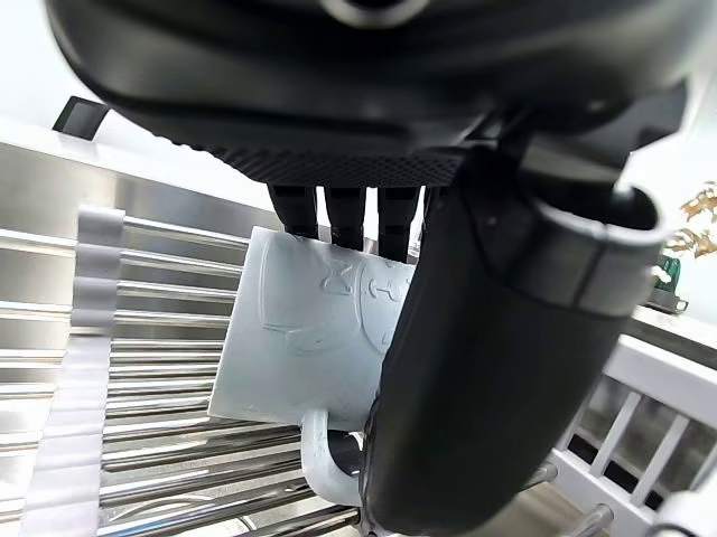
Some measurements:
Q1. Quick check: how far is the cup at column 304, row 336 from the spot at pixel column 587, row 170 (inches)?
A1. 3.4 inches.

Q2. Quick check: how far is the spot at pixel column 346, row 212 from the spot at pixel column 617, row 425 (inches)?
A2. 6.0 inches.

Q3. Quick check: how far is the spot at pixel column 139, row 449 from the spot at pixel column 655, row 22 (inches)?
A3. 7.1 inches.

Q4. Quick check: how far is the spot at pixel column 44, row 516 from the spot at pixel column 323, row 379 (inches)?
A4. 3.1 inches.

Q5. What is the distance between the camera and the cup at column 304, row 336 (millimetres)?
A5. 107 millimetres.

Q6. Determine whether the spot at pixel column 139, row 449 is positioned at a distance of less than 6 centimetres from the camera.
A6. No.

